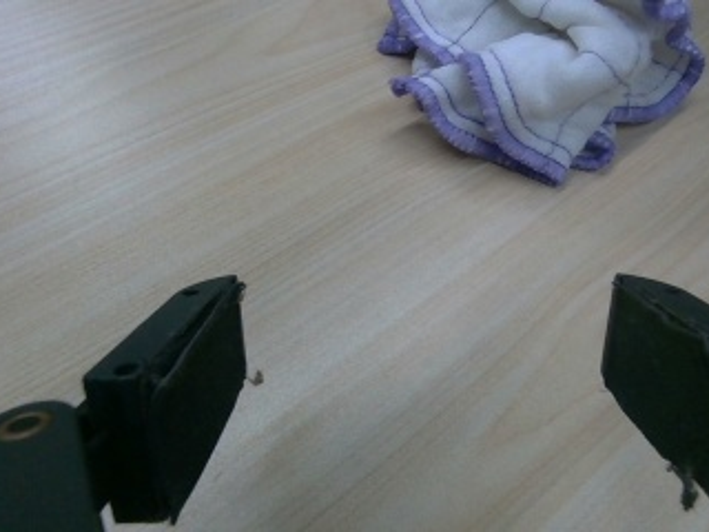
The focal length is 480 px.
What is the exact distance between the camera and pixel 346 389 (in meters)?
0.132

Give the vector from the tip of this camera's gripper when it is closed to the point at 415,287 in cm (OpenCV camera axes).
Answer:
(0.2, -0.1, 3.7)

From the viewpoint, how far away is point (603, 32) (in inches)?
6.27

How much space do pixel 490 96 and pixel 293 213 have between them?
75 mm

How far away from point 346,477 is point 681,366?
81mm

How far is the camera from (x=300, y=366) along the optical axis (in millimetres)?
135

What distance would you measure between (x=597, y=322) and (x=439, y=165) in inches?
3.04

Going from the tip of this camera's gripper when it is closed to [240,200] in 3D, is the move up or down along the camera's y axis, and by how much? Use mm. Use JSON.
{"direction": "up", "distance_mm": 30}

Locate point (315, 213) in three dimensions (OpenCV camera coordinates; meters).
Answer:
(-0.013, -0.018, 0.164)

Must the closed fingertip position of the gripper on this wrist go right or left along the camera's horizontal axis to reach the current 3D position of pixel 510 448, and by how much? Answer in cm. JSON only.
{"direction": "right", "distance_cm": 2.4}

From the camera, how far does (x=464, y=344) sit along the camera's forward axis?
13.9 cm

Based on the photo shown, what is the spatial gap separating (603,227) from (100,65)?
0.677 ft

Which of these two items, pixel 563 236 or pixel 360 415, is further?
pixel 563 236

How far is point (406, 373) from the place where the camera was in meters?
0.134

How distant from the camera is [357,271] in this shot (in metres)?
0.152

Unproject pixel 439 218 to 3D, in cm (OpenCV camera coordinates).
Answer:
(2.9, -1.6, 16.4)

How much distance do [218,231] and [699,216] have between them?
0.170 metres

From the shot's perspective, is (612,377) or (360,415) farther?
(360,415)

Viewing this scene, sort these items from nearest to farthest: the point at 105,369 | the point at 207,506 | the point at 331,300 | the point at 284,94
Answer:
the point at 105,369, the point at 207,506, the point at 331,300, the point at 284,94

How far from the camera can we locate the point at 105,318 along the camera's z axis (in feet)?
0.467

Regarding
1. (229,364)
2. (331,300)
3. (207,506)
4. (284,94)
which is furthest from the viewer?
(284,94)

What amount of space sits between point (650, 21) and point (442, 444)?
6.52 inches

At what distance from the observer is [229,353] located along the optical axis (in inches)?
3.36

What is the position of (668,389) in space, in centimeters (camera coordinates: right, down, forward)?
(5.0, 2.0, 7.4)

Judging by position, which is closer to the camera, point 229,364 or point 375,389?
point 229,364

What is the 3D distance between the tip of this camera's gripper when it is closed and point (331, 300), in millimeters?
42

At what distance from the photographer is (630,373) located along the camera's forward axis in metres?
0.084
